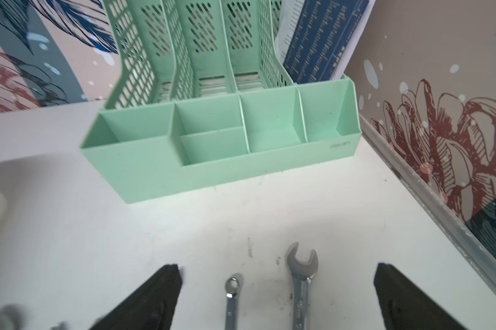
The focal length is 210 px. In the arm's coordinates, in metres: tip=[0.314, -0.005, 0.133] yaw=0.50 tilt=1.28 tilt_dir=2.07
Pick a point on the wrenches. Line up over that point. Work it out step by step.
Wrenches: pixel (300, 290)
Going straight down, the gripper lands at: (270, 329)
Gap right in the image ≈ 0.028 m
Gap up in the image ≈ 0.027 m
Image right, in the arm's axes = (cos(yaw), sin(yaw)) = (cos(0.50), sin(0.50)) = (0.878, 0.479)
Image up, in the arm's axes = (-sin(yaw), cos(yaw)) = (-0.479, 0.878)
Move = gap right × image right + gap up × image up = 0.028 × (0.878, 0.479) + 0.027 × (-0.479, 0.878) = (0.012, 0.037) m
Goal = tip + move = (0.314, -0.005) + (0.012, 0.037) = (0.326, 0.032) m
Length of the move = √(0.012² + 0.037²) = 0.039 m
Lined up already (within 0.02 m)? 0.039 ≥ 0.02, so no
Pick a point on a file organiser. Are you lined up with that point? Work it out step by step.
File organiser: pixel (222, 172)
Going straight down, the gripper lands at: (270, 329)
Gap right in the image ≈ -0.067 m
Gap up in the image ≈ 0.147 m
Image right, in the arm's axes = (cos(yaw), sin(yaw)) = (cos(0.50), sin(0.50)) = (0.878, 0.479)
Image up, in the arm's axes = (-sin(yaw), cos(yaw)) = (-0.479, 0.878)
Move = gap right × image right + gap up × image up = -0.067 × (0.878, 0.479) + 0.147 × (-0.479, 0.878) = (-0.129, 0.097) m
Goal = tip + move = (0.314, -0.005) + (-0.129, 0.097) = (0.185, 0.092) m
Length of the move = √((-0.129)² + 0.097²) = 0.161 m
Lined up (within 0.02 m)? 0.161 ≥ 0.02, so no
